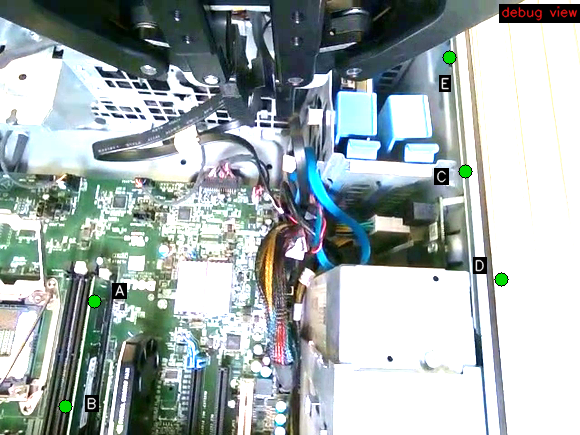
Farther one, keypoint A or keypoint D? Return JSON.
{"value": "keypoint A"}

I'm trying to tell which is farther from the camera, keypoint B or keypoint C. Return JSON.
{"value": "keypoint B"}

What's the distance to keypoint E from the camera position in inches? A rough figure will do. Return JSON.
{"value_in": 8}

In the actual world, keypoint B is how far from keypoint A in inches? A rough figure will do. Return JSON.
{"value_in": 3}

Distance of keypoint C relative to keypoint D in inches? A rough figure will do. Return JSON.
{"value_in": 2}

